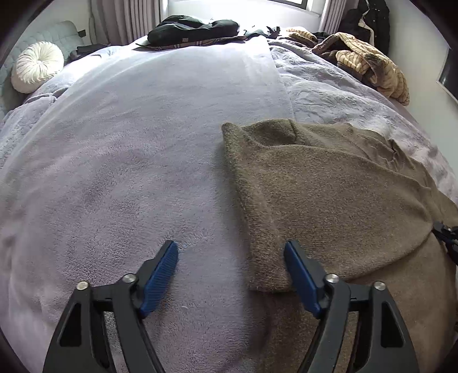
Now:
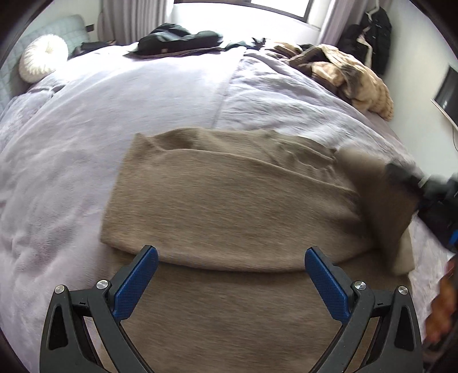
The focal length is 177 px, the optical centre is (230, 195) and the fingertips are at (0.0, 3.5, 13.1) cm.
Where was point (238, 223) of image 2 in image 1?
[369, 222]
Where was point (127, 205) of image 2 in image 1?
[280, 218]
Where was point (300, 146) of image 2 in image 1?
[375, 140]
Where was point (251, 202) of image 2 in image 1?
[371, 200]
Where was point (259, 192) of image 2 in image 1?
[372, 190]
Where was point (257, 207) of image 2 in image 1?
[375, 205]
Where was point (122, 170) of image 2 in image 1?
[242, 175]
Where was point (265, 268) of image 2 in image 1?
[395, 258]
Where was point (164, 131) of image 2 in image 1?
[249, 123]
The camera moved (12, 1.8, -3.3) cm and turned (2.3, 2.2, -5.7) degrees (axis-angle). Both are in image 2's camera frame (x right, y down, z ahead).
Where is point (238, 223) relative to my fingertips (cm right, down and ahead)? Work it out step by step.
Match in image 1: (369, 222)
Lens distortion: too large to triangulate
Depth by eye ≈ 16.8 cm
Right of the camera = (x - centre x) * depth / focal length = (238 - 230) * 16.8 / 177 = 0.8 cm
Down from the camera = (y - centre y) * depth / focal length = (223 - 195) * 16.8 / 177 = 2.7 cm
From the fingertips = (right, down, depth) - fingertips = (0.8, 2.7, 16.8) - (0.0, 3.5, 13.1) = (0.8, -0.8, 3.7) cm
Would closing now pinch that exact spot? no
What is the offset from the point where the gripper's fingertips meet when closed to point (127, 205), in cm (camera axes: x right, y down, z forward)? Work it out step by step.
Match in image 1: (280, 218)
Lens distortion: too large to triangulate
Depth by eye ≈ 15.1 cm
Right of the camera ≈ -10.0 cm
Down from the camera ≈ 0.9 cm
From the fingertips = (right, down, depth) - fingertips = (-10.0, 0.9, 15.1) - (0.0, 3.5, 13.1) = (-10.0, -2.6, 2.0) cm
Would closing now pinch that exact spot? no
